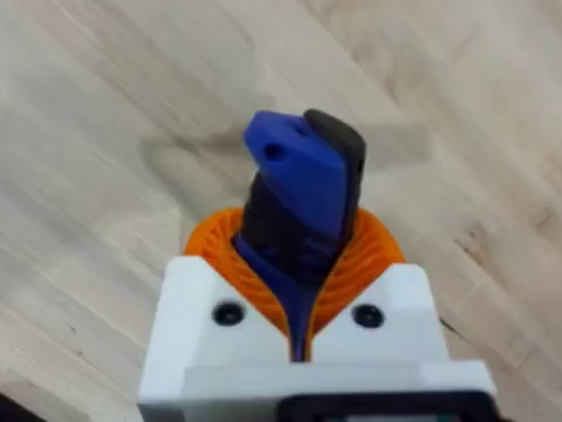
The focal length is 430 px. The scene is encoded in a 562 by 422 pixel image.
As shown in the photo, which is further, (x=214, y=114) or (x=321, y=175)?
(x=214, y=114)

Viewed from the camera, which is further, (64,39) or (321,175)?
(64,39)

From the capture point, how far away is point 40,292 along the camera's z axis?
33.6 cm

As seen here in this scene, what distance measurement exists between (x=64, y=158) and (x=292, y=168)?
0.23m

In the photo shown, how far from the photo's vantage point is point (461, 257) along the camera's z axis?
367 mm

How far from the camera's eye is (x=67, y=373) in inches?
13.70

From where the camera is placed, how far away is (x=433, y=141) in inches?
13.66

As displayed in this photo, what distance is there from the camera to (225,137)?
33.1 centimetres

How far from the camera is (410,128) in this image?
34.3 cm

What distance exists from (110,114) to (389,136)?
8.50 inches

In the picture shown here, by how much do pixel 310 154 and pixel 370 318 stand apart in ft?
0.21

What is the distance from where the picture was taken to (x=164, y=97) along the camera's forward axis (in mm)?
321

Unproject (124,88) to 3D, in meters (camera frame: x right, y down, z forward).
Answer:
(-0.116, -0.091, 0.317)

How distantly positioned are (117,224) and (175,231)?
4.4cm

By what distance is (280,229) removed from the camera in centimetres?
17.3

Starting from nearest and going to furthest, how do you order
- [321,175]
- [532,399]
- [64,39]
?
1. [321,175]
2. [64,39]
3. [532,399]

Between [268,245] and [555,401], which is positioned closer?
[268,245]

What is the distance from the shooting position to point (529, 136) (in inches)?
13.94

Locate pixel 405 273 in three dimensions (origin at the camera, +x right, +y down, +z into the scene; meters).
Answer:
(0.046, 0.023, 0.156)

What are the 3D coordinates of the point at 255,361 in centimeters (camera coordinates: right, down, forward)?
(-0.7, 4.2, 11.9)

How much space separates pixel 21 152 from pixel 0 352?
158mm

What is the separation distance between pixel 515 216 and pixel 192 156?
0.906 ft

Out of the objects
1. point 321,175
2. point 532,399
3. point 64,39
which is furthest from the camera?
point 532,399
